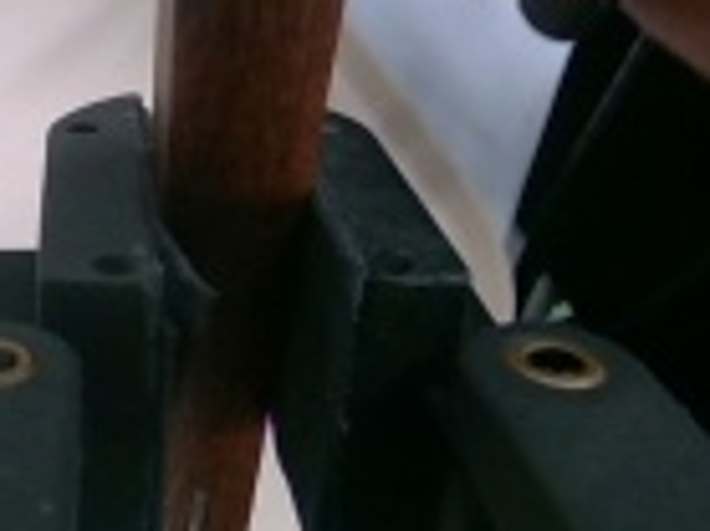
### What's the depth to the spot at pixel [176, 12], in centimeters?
Approx. 8.1 centimeters

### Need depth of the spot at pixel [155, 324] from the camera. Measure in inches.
Approx. 3.1 inches

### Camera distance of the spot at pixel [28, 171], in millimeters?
Approx. 248 millimeters

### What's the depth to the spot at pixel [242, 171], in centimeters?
Approx. 8.7 centimeters

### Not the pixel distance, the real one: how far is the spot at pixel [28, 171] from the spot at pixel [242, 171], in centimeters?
Approx. 17.4 centimeters

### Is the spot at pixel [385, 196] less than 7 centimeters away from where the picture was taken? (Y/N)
N

